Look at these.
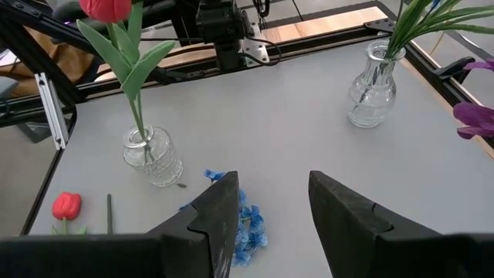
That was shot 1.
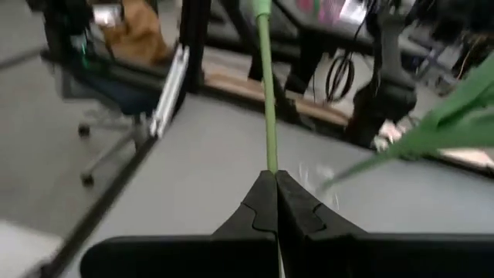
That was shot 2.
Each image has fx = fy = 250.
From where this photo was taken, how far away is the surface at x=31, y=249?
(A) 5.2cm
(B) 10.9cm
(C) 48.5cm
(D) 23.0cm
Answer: D
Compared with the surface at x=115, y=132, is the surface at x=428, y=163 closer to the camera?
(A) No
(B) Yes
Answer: B
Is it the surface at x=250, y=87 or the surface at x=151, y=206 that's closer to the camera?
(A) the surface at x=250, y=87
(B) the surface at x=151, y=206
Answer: B
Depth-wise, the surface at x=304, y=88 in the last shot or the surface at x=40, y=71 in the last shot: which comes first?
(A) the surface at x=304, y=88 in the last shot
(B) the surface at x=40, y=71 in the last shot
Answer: A
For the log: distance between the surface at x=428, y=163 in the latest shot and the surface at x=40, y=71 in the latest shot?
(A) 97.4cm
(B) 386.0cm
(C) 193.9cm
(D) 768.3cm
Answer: C
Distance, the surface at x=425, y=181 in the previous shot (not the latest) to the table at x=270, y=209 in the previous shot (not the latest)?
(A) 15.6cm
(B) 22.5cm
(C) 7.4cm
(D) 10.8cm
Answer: B
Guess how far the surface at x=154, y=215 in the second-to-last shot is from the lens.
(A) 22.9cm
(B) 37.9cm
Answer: B
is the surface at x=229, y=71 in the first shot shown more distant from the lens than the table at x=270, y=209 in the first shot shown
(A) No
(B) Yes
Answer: B
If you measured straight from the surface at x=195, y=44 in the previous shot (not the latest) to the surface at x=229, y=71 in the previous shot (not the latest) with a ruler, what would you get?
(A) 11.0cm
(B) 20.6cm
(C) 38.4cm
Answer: B
